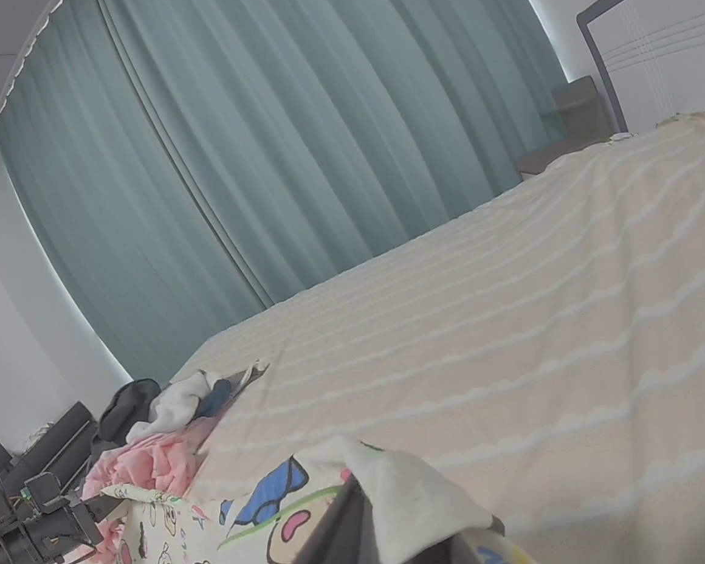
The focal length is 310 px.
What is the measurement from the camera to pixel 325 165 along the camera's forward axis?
1339mm

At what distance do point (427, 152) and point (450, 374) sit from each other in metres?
1.108

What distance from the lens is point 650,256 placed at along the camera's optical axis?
0.893 feet

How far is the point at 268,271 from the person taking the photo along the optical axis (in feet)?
5.233

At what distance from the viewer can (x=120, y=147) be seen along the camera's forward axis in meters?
1.467

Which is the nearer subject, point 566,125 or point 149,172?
point 566,125

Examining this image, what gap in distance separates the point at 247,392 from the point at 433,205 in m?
1.053

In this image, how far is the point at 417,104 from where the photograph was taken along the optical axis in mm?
1172

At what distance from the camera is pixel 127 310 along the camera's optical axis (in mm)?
1942

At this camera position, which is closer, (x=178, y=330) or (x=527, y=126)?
(x=527, y=126)

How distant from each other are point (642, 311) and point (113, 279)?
2501 millimetres

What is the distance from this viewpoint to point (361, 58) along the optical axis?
113.8 cm

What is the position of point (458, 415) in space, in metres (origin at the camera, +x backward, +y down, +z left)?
(-0.300, 0.139, -0.110)

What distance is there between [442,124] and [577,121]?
21.31 inches

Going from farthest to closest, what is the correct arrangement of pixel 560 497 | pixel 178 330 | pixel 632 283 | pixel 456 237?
pixel 178 330
pixel 456 237
pixel 632 283
pixel 560 497

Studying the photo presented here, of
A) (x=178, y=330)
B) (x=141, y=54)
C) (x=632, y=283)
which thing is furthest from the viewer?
(x=178, y=330)

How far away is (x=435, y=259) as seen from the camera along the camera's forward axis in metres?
0.769

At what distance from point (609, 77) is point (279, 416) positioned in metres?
1.312

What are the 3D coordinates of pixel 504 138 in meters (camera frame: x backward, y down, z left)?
(-1.218, -0.633, -0.652)

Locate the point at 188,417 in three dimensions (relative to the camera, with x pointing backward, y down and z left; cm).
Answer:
(-54.9, 25.9, 32.6)

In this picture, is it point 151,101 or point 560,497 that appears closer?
point 560,497

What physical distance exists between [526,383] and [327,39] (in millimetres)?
1425

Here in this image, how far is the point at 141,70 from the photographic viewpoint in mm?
1283
